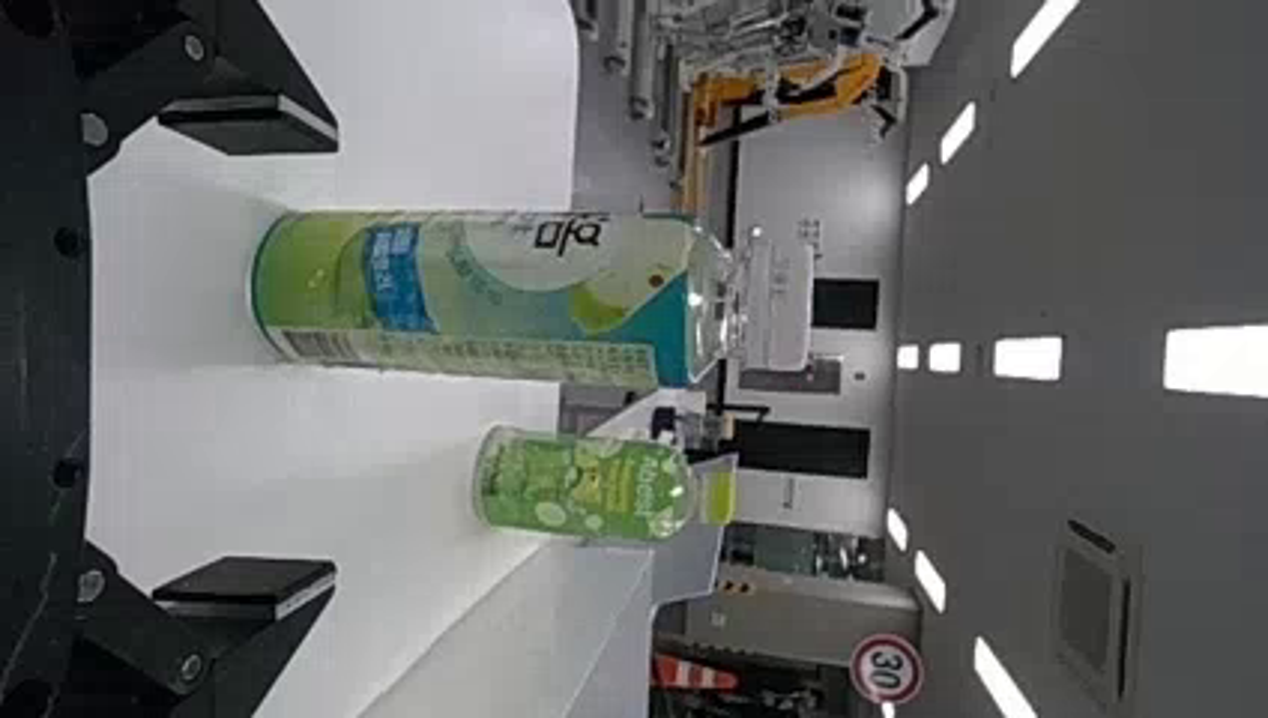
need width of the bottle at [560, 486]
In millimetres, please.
54 millimeters
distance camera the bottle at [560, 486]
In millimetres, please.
380 millimeters
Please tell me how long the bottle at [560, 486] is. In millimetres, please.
155 millimeters
